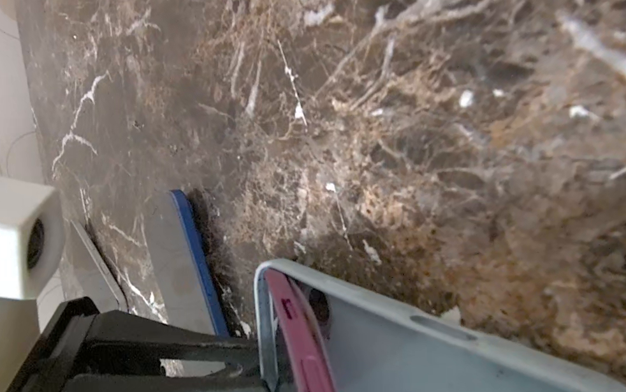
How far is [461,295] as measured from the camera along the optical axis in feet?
0.393

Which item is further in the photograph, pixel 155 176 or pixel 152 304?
pixel 152 304

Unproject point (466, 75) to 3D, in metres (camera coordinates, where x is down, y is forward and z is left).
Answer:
(-0.029, 0.115, -0.041)

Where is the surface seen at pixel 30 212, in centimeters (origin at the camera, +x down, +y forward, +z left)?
(0.6, 14.7, 9.2)

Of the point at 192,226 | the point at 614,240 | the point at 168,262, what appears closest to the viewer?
the point at 614,240

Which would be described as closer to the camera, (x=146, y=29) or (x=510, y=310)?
(x=510, y=310)

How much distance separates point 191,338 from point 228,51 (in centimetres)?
12.5

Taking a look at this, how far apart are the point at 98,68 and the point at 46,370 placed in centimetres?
25.8

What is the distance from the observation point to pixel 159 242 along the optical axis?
0.924ft

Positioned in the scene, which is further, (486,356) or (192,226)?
(192,226)

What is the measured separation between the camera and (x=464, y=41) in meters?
0.115

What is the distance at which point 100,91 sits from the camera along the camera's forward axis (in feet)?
1.231

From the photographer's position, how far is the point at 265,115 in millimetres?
190

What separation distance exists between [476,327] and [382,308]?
0.100 feet

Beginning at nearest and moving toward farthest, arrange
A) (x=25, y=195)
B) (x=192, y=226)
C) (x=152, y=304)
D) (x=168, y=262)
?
(x=25, y=195)
(x=192, y=226)
(x=168, y=262)
(x=152, y=304)

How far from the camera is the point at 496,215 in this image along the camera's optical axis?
0.362 ft

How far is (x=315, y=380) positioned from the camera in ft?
0.297

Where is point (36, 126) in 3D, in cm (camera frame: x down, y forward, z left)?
(-8.5, 63.8, 38.1)

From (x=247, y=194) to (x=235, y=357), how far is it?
7.2 centimetres

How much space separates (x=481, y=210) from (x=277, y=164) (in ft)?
0.317

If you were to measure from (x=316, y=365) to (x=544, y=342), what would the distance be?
0.058 meters

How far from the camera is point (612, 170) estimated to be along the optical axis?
0.291 ft

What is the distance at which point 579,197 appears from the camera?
94mm
